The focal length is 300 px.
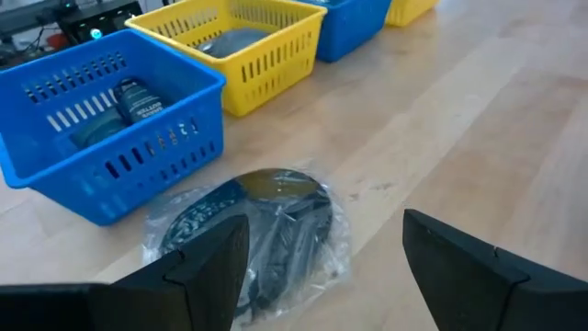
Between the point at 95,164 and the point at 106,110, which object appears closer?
the point at 95,164

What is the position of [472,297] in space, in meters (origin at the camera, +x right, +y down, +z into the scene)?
(0.042, 0.030, 0.070)

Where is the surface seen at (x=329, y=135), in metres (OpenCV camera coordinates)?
(0.024, -0.024, 0.214)

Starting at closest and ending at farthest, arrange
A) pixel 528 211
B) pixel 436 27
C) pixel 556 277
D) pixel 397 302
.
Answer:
pixel 556 277 < pixel 397 302 < pixel 528 211 < pixel 436 27

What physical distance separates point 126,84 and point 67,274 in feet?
0.506

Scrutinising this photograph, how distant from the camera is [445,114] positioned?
8.55 inches

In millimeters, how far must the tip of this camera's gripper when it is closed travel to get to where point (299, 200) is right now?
53

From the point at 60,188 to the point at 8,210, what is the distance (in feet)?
0.312

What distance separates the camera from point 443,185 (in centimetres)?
17.2

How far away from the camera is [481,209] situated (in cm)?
15.8

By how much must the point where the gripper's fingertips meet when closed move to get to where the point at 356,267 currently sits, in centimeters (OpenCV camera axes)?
(1.8, 2.8, 3.3)

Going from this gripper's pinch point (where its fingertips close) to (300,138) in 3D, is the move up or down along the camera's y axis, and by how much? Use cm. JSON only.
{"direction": "up", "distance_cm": 4.1}

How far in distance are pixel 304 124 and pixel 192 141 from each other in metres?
0.084

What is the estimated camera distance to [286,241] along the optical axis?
147mm

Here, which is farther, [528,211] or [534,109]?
[534,109]

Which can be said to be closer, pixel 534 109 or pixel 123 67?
pixel 534 109

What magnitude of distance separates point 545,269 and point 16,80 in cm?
31.3

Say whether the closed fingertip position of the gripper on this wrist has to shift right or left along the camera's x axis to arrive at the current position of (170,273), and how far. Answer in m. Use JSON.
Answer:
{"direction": "left", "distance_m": 0.037}

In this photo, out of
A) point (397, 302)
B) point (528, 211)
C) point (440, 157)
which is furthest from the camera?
point (440, 157)

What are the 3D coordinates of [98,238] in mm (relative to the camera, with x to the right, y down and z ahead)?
(-114, 40, 170)

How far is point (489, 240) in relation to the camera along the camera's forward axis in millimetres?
145

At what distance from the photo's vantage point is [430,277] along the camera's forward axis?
0.087 metres

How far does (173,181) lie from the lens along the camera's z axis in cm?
19.2

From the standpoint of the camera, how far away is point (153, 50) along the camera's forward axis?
0.222 meters

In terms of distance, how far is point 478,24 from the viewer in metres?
0.321

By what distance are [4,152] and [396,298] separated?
0.627 feet

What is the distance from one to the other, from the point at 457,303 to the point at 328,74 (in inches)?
9.29
